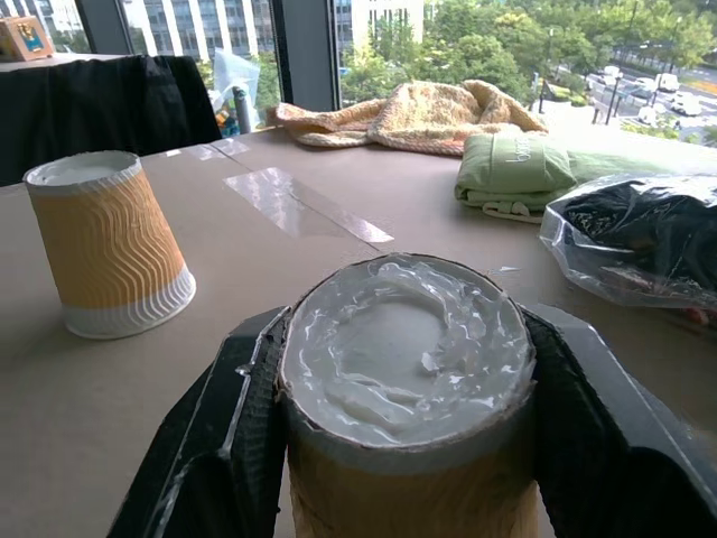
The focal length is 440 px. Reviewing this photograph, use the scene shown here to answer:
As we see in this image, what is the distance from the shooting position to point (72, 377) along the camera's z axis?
0.802 feet

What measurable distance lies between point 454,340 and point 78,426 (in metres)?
0.214

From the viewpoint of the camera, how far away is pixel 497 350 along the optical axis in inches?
2.98

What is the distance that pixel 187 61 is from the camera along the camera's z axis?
0.878 meters

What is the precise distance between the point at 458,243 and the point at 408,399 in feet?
0.920

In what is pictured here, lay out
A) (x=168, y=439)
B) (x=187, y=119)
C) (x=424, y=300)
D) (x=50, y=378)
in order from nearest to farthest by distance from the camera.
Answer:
(x=168, y=439) → (x=424, y=300) → (x=50, y=378) → (x=187, y=119)

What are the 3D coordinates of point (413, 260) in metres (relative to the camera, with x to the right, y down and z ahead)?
(0.013, -0.002, 0.098)

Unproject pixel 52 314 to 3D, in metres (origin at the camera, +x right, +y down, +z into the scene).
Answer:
(-0.205, 0.031, 0.297)

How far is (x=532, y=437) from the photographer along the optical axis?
0.075 m

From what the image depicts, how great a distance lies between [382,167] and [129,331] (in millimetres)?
322

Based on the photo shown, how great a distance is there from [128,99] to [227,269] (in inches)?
27.36

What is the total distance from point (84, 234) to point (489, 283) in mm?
239

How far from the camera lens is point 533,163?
0.387 m

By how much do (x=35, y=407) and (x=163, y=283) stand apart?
0.094m

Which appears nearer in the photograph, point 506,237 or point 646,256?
point 646,256

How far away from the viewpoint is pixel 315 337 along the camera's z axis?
0.084m

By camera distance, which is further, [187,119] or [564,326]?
[187,119]

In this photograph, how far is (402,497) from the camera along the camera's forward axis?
6.7 cm

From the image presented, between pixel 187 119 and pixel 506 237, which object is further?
pixel 187 119

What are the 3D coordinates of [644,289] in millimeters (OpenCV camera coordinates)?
(168, 12, 253)

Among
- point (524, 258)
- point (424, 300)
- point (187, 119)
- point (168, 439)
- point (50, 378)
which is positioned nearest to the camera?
point (168, 439)

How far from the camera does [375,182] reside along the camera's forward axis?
460 millimetres

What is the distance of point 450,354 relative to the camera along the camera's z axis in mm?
77
